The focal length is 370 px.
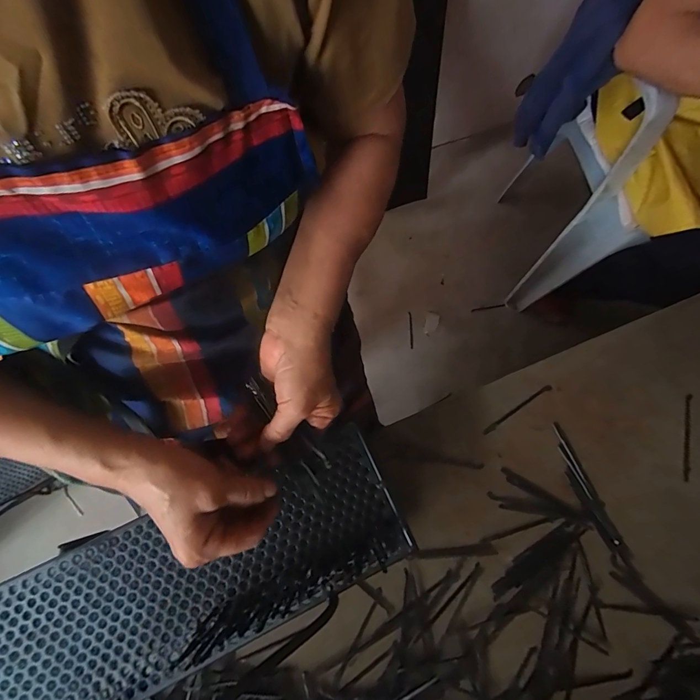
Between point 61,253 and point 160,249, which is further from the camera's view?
point 160,249

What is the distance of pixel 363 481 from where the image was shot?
0.38m

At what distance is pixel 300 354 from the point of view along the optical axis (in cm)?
30.3

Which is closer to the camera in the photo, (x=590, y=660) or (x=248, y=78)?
(x=248, y=78)

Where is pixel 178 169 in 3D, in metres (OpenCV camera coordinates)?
(-0.089, -0.094, 0.193)

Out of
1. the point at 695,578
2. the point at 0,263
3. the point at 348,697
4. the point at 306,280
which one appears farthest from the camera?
the point at 695,578

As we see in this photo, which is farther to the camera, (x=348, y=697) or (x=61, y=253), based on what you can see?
(x=348, y=697)

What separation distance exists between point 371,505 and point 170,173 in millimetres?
325

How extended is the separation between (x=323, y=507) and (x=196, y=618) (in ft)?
0.49

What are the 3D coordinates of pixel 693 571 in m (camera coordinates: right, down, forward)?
(0.406, 0.262, 0.440)

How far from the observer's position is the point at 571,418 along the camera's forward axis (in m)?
0.48

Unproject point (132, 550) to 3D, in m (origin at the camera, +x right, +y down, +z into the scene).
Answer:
(-0.206, 0.189, 0.353)

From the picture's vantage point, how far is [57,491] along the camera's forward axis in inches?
35.68

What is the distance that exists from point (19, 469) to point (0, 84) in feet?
3.33

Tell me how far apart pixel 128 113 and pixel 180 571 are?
372 millimetres

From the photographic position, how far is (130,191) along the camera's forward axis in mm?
184

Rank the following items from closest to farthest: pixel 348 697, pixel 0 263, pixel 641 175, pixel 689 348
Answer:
pixel 0 263, pixel 348 697, pixel 689 348, pixel 641 175

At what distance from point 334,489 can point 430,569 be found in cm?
17.1

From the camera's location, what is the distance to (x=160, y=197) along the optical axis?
19.6 centimetres

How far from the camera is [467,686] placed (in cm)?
40.2

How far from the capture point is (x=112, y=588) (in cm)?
34.5

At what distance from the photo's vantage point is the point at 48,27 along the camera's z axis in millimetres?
134

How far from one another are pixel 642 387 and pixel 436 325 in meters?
0.59
